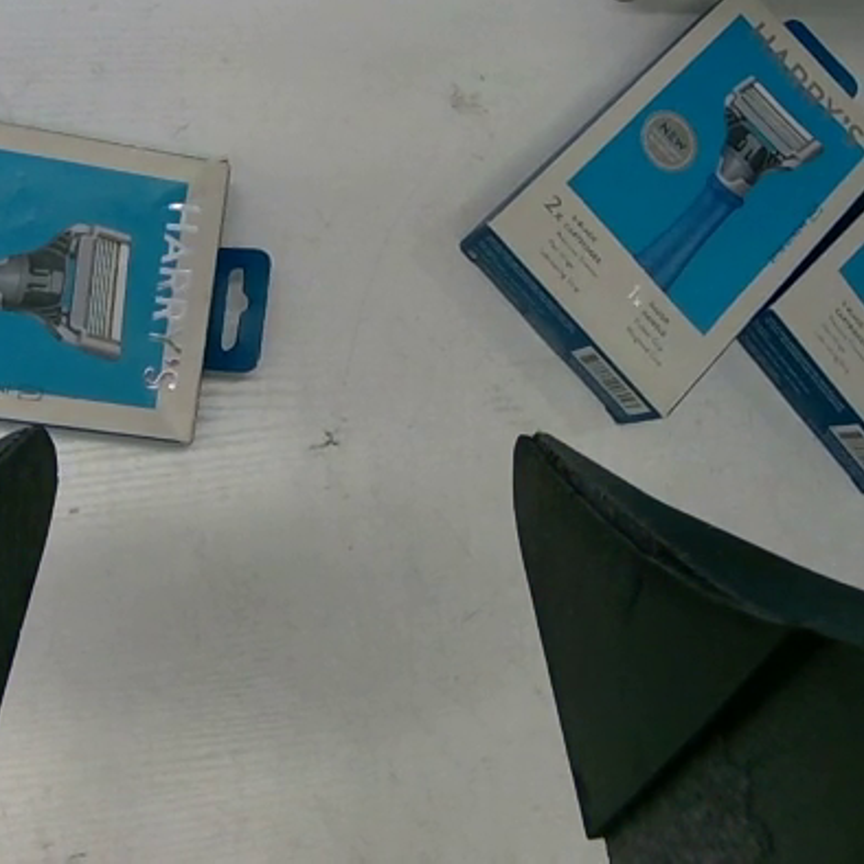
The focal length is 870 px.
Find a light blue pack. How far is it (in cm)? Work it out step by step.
Location: (650, 240)
Opposite edges: (603, 109), (773, 290)
Size in pixels = √((773 - 603)² + (290 - 109)²) = 248 px
Physical size ≈ 11.1 cm
Distance from the camera = focal length · physical size / size in pixels = 870 · 11.1 / 248 = 38.9 cm
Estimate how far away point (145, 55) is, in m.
0.38
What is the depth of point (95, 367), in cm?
31.9
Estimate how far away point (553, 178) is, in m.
0.37
